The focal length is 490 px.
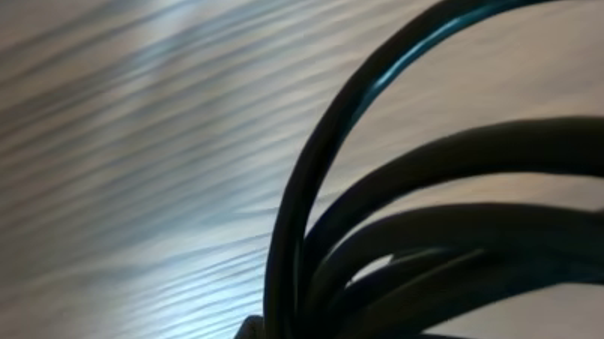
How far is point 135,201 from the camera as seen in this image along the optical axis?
0.21 meters

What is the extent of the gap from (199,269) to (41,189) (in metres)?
0.08

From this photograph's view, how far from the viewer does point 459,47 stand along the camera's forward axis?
235 millimetres

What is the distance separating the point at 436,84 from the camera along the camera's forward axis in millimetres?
238

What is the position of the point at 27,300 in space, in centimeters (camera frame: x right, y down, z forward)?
(-11.8, 5.7, 20.9)

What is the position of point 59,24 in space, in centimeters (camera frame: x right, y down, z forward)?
(-9.0, -5.4, 18.1)

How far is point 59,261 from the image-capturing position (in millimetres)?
208

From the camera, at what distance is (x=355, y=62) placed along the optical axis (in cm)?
22.1

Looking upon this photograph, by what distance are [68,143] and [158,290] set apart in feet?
0.26

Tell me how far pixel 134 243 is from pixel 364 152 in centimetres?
11.4

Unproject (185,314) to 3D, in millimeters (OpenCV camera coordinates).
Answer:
(-56, 70, 235)

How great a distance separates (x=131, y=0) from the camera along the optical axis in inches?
7.33

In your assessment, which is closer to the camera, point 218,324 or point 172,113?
point 172,113

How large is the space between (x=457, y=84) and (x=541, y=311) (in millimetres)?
171

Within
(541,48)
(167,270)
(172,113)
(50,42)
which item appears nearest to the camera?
(50,42)

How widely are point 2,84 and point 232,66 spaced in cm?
8.7

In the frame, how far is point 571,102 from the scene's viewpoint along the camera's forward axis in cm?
26.7

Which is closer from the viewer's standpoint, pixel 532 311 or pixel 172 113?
pixel 172 113

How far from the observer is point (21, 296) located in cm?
20.8

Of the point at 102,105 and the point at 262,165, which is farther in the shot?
the point at 262,165

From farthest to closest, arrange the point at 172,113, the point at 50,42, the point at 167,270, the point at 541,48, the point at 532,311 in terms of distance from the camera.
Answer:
the point at 532,311 → the point at 541,48 → the point at 167,270 → the point at 172,113 → the point at 50,42

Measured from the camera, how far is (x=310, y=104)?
8.69 inches

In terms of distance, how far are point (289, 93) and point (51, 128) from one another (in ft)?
0.32
